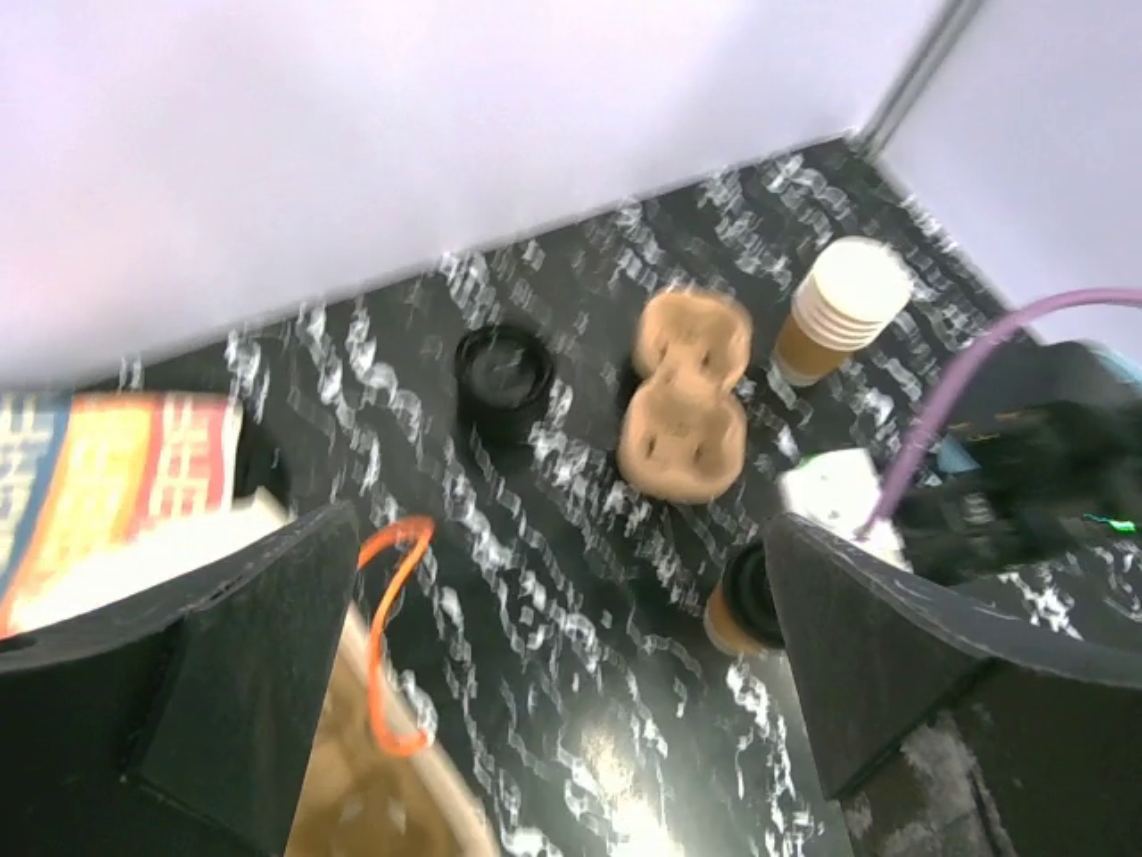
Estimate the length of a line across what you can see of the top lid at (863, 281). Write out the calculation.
True size ≈ 9.0 cm
Opposite edges: (828, 245), (896, 314)
Apparent size = sqrt((896 - 828)^2 + (314 - 245)^2) = 97 px
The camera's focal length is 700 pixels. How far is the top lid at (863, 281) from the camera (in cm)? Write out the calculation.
Distance = focal length * true size / apparent size = 700 * 9.0 / 97 = 64.9 cm
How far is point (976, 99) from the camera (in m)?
0.840
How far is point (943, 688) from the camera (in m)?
0.078
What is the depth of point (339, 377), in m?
0.672
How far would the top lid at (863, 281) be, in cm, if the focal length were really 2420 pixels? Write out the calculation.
Distance = focal length * true size / apparent size = 2420 * 9.0 / 97 = 224.5 cm
